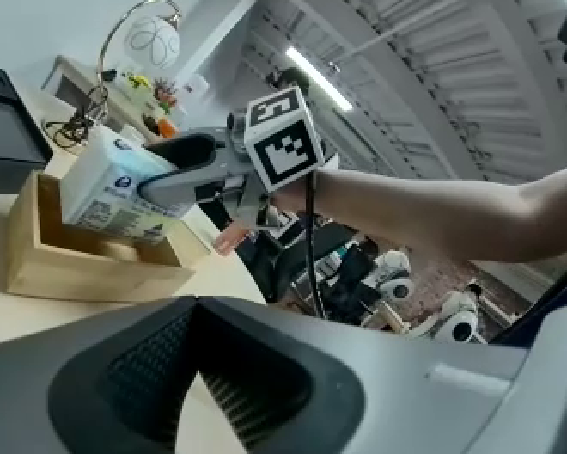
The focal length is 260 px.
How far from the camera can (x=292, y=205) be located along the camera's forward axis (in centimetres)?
31.4

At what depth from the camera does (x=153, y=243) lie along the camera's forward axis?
0.280 m

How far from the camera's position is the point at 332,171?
11.96 inches

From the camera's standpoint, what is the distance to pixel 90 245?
0.244 metres

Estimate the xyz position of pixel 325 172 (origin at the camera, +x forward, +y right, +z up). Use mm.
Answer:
(301, 49, 60)

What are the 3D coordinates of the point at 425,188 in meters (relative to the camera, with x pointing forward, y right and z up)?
(0.296, 0.160, 0.038)

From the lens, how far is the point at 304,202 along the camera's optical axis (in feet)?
1.004

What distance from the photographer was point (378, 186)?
0.303m

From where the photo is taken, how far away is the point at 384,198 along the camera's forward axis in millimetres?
302

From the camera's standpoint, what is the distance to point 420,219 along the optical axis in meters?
0.294

